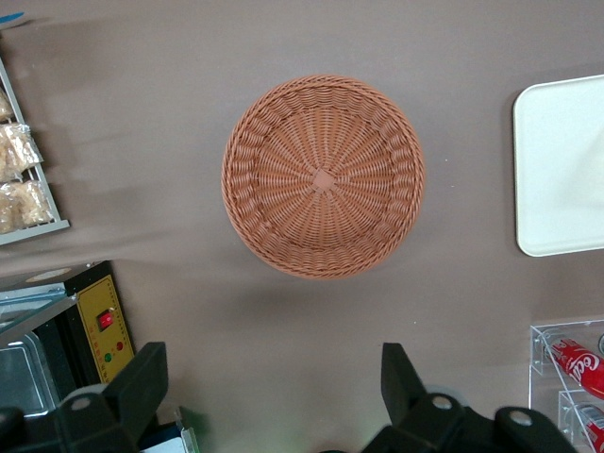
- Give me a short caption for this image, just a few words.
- Overhead view of a robot workspace tabletop
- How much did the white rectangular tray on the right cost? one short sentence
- Can't tell its price from the photo.
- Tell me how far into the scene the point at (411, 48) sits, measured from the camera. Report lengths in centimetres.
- Approx. 53.7 centimetres
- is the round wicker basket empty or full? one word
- Empty
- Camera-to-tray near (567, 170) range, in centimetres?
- Approx. 56.1 centimetres
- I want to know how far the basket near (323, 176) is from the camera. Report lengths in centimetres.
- Approx. 56.5 centimetres
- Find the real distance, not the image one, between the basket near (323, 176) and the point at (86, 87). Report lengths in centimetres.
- Approx. 39.1 centimetres
